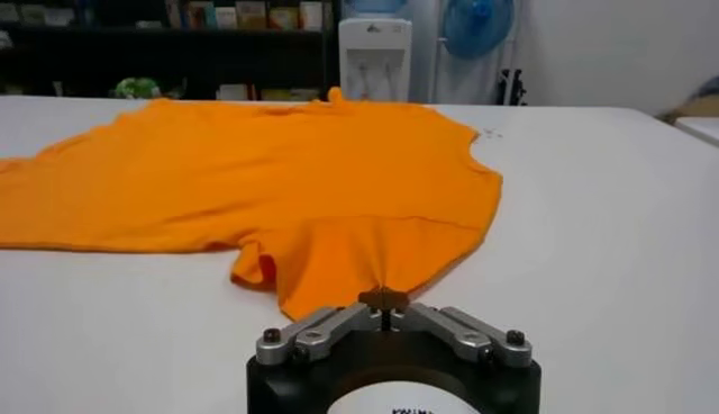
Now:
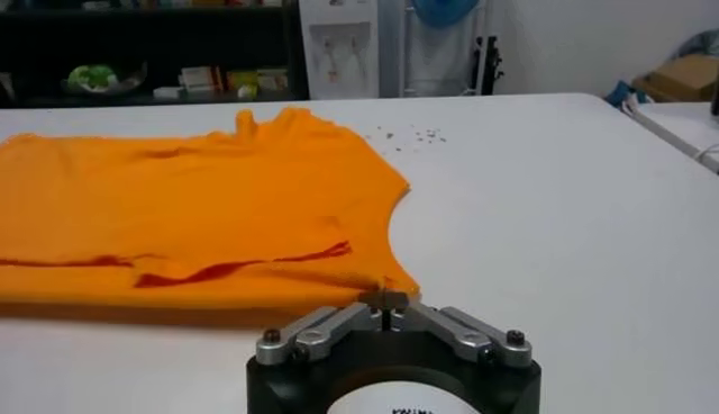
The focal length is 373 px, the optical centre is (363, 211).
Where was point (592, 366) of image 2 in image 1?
[677, 297]
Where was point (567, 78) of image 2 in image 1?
hidden
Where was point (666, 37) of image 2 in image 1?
[686, 78]
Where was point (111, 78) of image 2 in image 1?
[155, 90]
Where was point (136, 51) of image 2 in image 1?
[179, 67]
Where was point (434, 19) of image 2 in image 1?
[463, 50]
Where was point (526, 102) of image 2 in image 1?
[569, 113]
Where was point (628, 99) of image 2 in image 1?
hidden
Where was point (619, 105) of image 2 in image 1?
hidden
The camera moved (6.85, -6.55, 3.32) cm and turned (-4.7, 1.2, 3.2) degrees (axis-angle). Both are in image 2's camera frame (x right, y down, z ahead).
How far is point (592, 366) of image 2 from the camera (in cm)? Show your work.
In image 1: (677, 297)
Lens distortion: small
With the camera's turn undone = (677, 297) rotated by (4.7, -1.2, -3.2) degrees = (663, 247)
Parallax in y = 247 - 366 = -119 px
Pixels from centre = 247 - 211 = 36 px
Depth = (focal length * move down - pixels from centre * move ahead) / parallax = (373 * (-6.55) - 36 * 3.32) / (-119) = (-2443.15 - 119.52) / (-119) = -2562.67 / (-119) = 21.5 cm
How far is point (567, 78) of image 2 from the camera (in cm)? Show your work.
In image 1: hidden, so can't triangulate
Estimated depth ~ 181.7 cm
